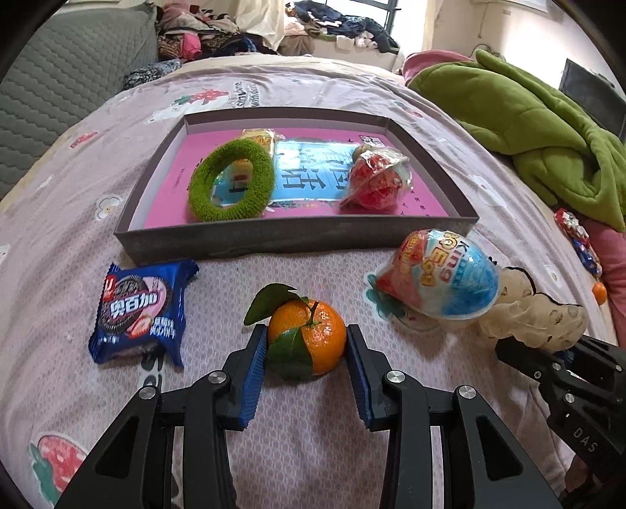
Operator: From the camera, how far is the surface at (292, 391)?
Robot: 0.111m
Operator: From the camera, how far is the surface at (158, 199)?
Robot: 0.185m
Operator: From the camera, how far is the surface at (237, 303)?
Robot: 0.140m
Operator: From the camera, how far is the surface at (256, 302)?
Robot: 0.120m
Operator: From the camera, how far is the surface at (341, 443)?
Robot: 0.093m
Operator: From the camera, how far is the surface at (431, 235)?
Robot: 0.125m
